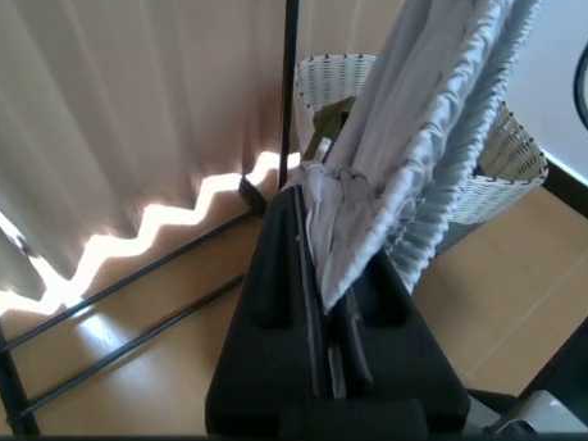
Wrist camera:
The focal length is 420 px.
- Could you check which is nearer to the camera, pixel (133, 24) or pixel (196, 389)?
- pixel (133, 24)
- If I'm looking through this camera, how far away is pixel (67, 292)? No need to be exact.
- 105 centimeters
- What's the distance from my viewpoint to pixel (172, 260)? No need to be exact.
- 113 centimeters
- what is distance of pixel (451, 349) to the camera
No need to be exact.
- 104 centimeters
